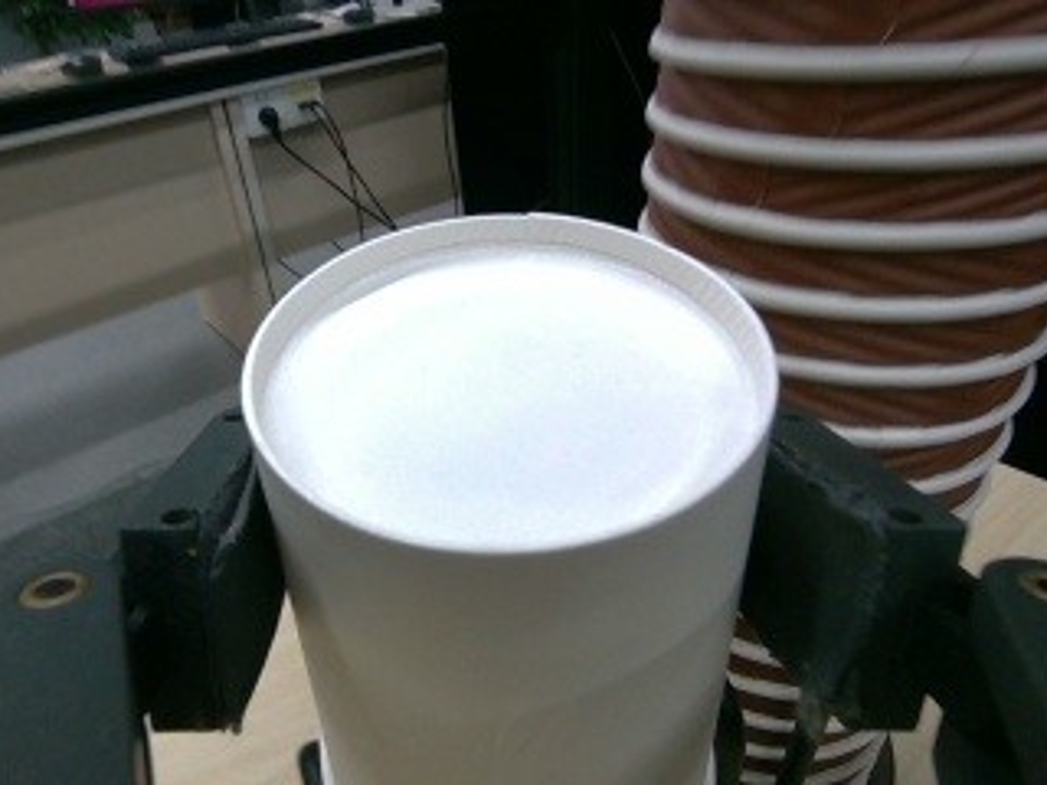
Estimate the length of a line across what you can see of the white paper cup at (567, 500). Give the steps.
Actual size ≈ 4.8 cm
Endpoints: (269, 500), (754, 500)
Size in the image = 754 - 269 = 485 px
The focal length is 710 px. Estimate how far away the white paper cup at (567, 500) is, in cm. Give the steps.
Depth = focal length · actual size / size in the image = 710 · 4.8 / 485 = 7.0 cm
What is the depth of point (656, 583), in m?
0.066
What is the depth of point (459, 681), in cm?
7.0
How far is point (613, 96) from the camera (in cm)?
115.7
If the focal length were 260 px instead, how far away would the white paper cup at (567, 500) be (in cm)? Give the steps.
Depth = focal length · actual size / size in the image = 260 · 4.8 / 485 = 2.6 cm
